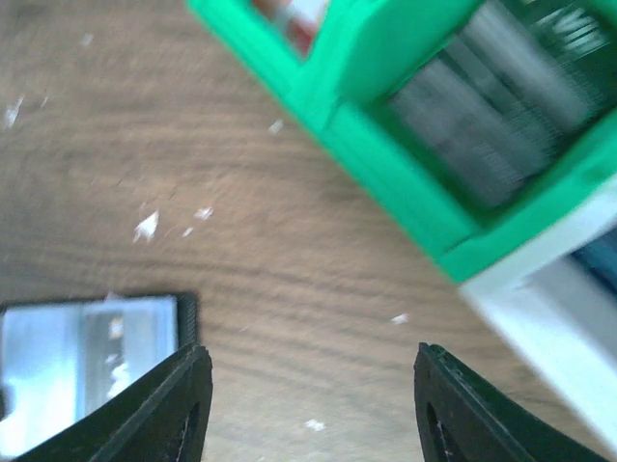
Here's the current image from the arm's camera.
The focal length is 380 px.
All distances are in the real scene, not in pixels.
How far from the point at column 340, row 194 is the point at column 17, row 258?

approximately 245mm

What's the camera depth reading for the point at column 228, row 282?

approximately 240mm

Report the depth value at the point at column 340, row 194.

approximately 234mm

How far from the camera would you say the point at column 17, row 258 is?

approximately 278mm

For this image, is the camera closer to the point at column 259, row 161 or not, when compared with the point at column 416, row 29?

no

